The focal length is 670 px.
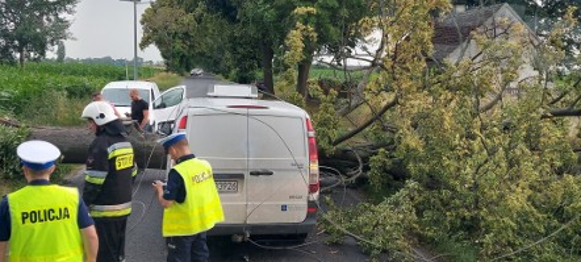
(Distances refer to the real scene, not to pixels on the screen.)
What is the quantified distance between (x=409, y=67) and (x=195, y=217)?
5218 mm

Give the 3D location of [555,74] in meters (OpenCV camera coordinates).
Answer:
(4.20, -0.90, 10.51)

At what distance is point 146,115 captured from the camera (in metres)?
14.4

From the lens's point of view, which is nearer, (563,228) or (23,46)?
(563,228)

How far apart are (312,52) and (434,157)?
971 cm

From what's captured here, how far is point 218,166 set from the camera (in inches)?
284

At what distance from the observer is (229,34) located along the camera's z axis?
1076 inches

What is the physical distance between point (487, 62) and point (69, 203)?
7167mm

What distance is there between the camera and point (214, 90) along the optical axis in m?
9.54

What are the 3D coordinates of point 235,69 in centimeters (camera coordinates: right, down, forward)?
(-295, -335, 3606)

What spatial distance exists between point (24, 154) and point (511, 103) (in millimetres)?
7471

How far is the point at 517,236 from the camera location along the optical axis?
27.0 feet

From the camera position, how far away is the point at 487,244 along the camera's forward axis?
7.82m

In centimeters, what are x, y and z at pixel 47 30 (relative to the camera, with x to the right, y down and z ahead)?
(-2194, -904, 6033)

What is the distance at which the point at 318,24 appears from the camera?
62.4ft

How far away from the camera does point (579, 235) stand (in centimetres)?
888

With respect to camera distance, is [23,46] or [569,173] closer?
[569,173]

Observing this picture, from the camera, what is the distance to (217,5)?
987 inches

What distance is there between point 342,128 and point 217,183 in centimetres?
425

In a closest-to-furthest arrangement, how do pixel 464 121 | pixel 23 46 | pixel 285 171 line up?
pixel 285 171 < pixel 464 121 < pixel 23 46

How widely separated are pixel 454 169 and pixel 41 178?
5600 mm

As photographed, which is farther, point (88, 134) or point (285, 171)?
point (88, 134)

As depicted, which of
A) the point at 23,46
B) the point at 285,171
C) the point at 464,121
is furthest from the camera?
the point at 23,46
